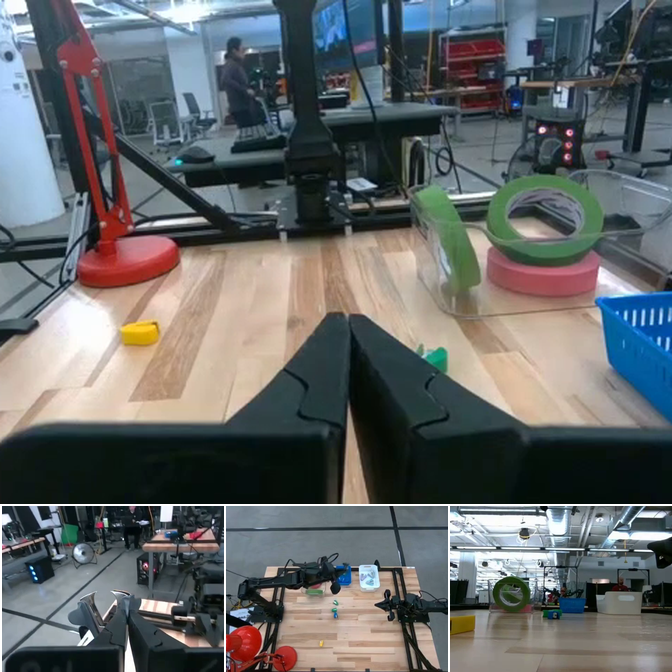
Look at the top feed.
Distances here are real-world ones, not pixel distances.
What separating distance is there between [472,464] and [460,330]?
43.0 cm

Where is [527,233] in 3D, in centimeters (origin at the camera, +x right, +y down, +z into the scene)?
(26.8, -2.6, 65.8)

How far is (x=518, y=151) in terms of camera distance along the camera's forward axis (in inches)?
154.67

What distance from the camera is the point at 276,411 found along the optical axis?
0.06 metres

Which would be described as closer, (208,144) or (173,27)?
(208,144)

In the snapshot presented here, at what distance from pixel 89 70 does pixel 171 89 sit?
3926mm

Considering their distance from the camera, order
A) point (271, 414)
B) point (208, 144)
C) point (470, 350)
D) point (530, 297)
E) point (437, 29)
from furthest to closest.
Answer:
point (437, 29) → point (208, 144) → point (530, 297) → point (470, 350) → point (271, 414)

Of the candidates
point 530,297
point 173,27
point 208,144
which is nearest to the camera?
point 530,297

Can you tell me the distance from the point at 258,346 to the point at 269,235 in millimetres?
337

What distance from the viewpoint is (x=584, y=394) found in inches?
14.17

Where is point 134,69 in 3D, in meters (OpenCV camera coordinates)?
(-1.817, -1.650, 3.995)

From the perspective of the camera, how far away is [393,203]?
2.782 feet

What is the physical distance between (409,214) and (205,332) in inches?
17.09

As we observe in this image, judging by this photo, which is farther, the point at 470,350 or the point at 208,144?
the point at 208,144

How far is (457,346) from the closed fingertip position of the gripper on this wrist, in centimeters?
34.7

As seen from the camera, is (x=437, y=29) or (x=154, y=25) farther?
(x=437, y=29)

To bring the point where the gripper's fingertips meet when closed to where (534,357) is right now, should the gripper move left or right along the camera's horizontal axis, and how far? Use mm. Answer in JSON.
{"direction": "right", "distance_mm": 168}

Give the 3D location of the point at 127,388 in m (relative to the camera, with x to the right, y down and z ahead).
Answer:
(-0.188, 0.123, 0.395)

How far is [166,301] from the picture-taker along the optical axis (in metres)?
0.56

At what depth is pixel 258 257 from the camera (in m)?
0.68

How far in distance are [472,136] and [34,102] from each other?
3652 millimetres

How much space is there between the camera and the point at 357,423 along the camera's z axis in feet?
0.30

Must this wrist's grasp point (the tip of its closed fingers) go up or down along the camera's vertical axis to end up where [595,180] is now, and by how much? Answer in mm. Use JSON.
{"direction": "up", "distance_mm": 106}

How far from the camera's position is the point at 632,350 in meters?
0.35

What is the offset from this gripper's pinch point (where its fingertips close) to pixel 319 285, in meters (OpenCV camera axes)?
(-0.025, 0.023, 0.471)

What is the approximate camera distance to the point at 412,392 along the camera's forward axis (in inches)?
2.64

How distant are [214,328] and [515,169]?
3788 mm
